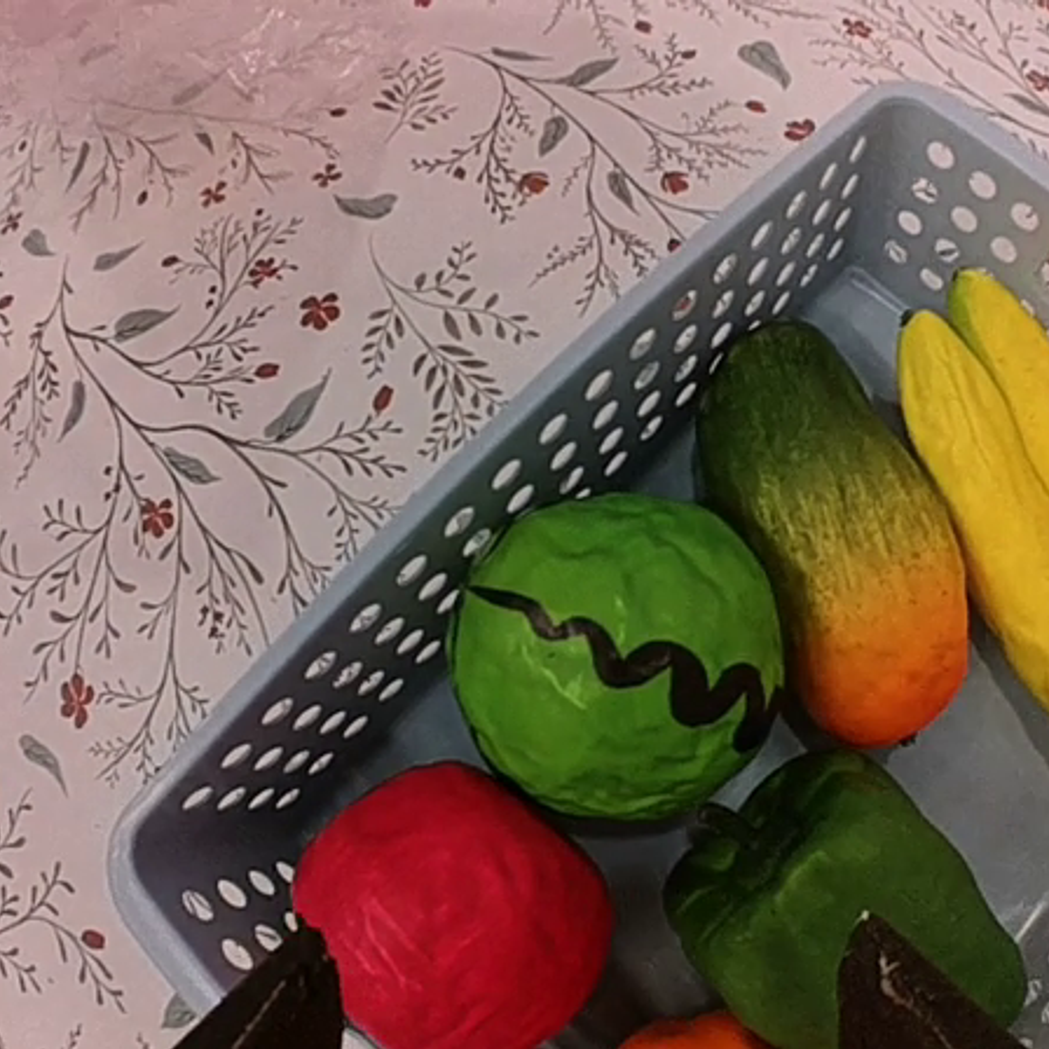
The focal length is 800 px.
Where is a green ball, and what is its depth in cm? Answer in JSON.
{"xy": [638, 731], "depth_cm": 15.3}
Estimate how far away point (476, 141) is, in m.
0.288
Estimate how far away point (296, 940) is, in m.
0.086
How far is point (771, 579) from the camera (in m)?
0.191
